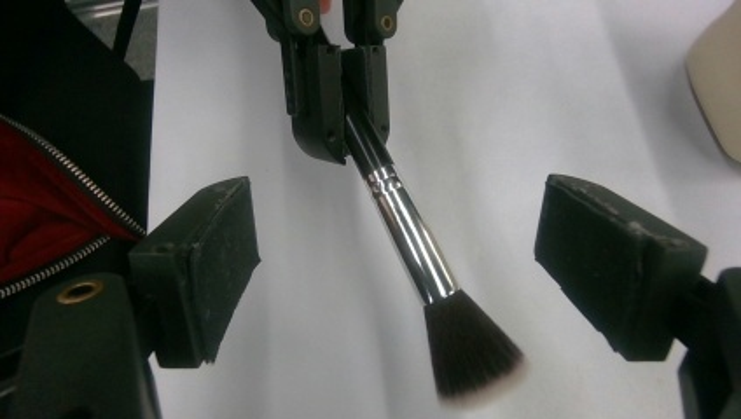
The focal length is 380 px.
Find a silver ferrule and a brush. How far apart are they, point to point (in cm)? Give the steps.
Silver ferrule: pixel (418, 248), depth ≈ 11.9 cm
Brush: pixel (474, 353), depth ≈ 10.6 cm
Difference across the image ≈ 3.1 cm
Depth difference = 11.9 − 10.6 = 1.3 cm
Distance = √(difference across the image² + depth difference²) = √(3.1² + 1.3²) = 3.4 cm
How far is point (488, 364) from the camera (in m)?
0.104
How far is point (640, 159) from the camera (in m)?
0.192
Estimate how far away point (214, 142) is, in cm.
21.8
